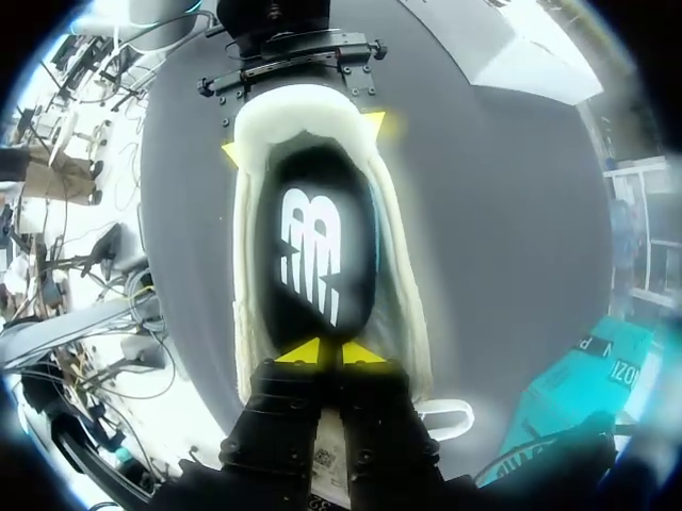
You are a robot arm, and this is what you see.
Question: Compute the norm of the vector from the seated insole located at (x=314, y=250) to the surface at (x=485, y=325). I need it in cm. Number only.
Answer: 18.4

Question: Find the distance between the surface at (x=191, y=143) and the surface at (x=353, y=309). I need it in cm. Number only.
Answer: 21.7

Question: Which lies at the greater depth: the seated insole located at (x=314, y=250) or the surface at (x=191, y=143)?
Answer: surface at (x=191, y=143)

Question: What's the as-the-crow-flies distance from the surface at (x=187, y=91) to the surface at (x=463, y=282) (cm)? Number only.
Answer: 35.8

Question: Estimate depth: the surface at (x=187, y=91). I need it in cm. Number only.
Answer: 16.5

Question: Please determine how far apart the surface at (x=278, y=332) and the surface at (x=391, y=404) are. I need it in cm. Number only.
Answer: 7.1

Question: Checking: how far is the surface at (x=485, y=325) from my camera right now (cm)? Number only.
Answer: 17.4

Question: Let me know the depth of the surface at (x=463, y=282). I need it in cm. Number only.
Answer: 17.2

